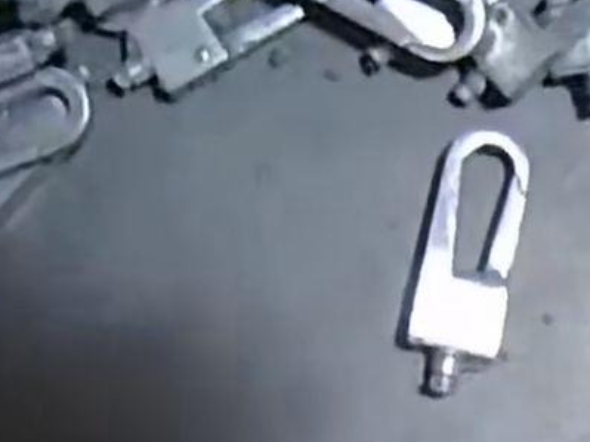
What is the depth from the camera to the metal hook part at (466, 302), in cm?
18.6
